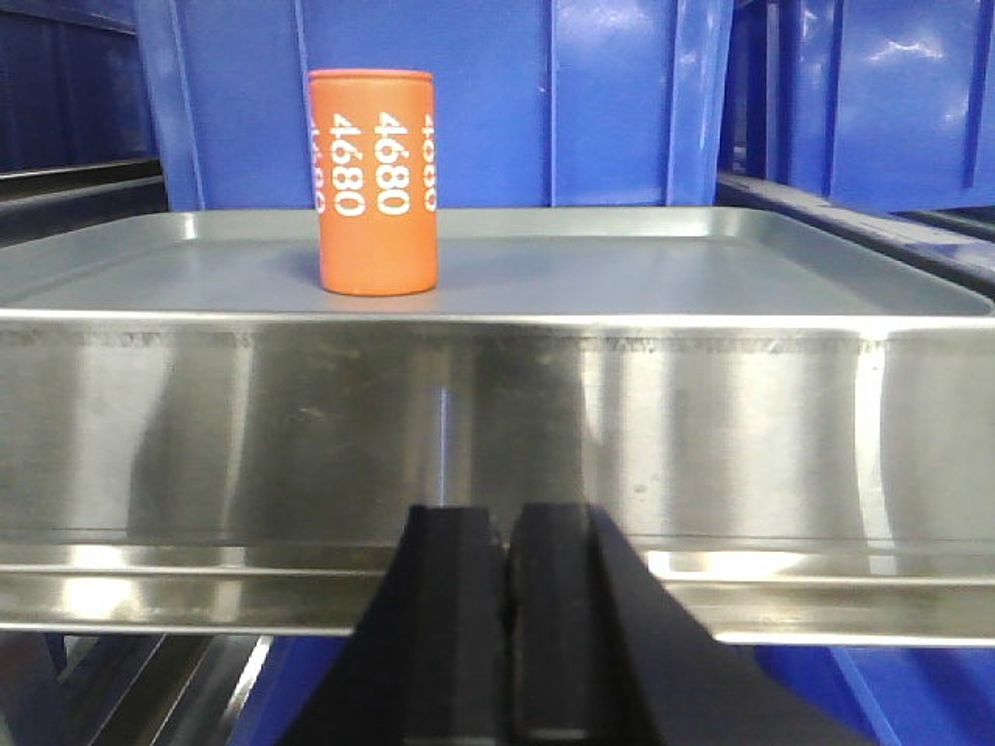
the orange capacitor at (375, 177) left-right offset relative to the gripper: left 4 centimetres
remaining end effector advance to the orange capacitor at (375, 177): 18 centimetres
